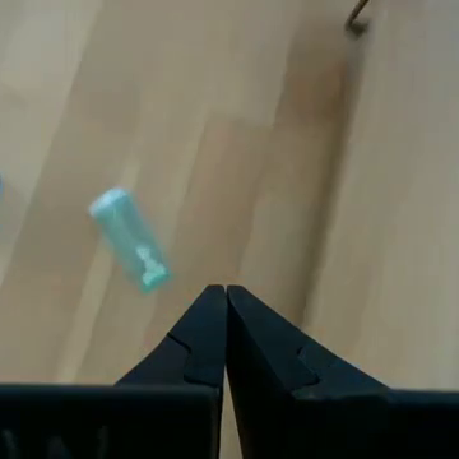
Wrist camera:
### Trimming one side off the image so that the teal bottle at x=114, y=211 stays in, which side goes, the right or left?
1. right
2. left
1

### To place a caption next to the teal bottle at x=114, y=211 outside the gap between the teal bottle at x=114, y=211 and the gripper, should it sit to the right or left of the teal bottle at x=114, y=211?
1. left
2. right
1

